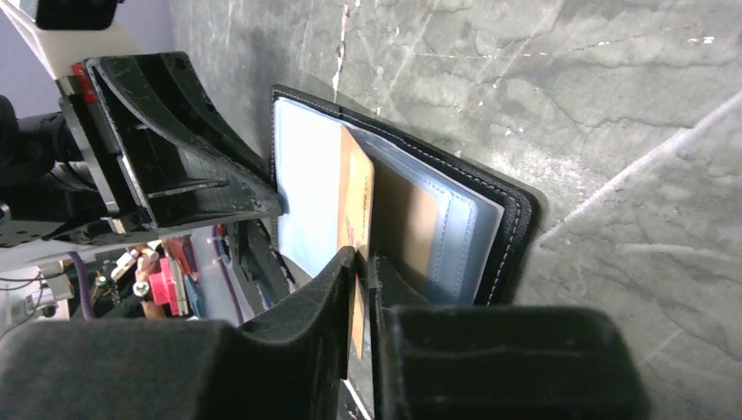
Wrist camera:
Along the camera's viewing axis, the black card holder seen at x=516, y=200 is 4.0 inches out.
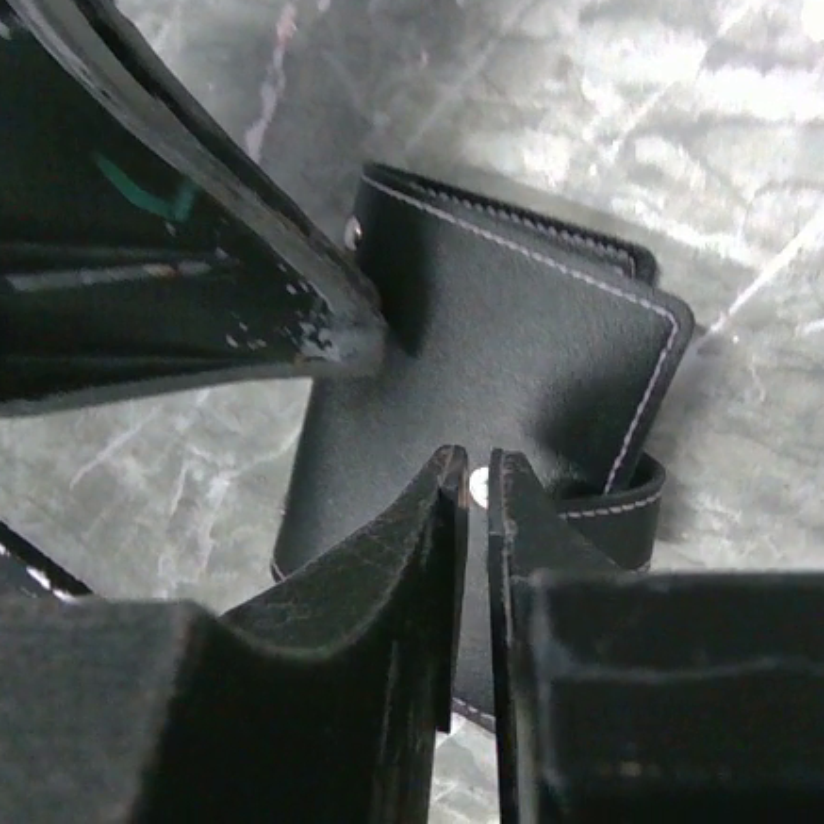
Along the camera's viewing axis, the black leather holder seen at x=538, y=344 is 6.5 inches out.
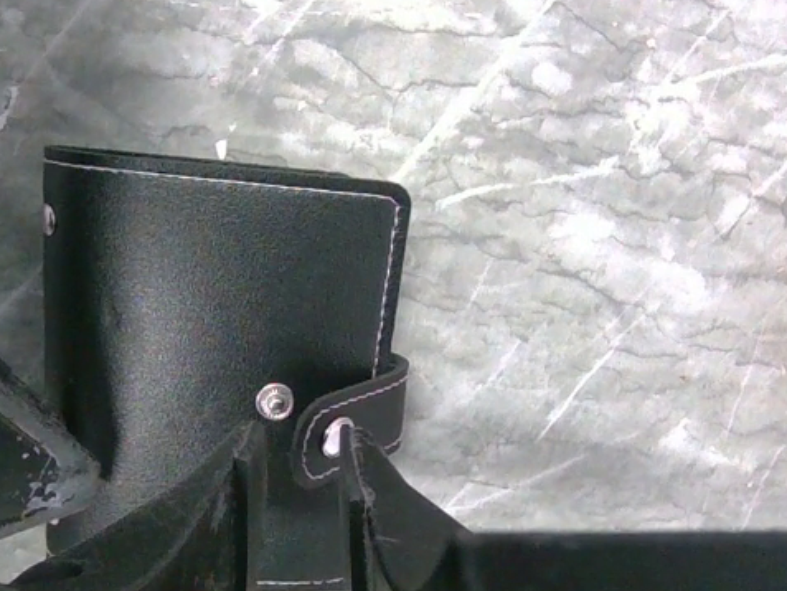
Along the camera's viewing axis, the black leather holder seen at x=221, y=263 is 6.2 inches out.
